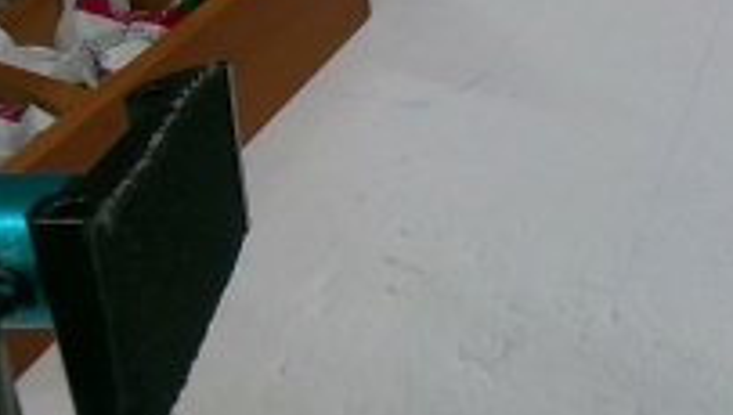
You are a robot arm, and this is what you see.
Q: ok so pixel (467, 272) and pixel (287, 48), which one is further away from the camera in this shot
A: Pixel (287, 48)
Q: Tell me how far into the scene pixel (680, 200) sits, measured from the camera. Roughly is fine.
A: About 23 centimetres
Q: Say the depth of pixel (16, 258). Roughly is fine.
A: About 8 centimetres
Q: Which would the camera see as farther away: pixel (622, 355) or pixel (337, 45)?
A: Pixel (337, 45)
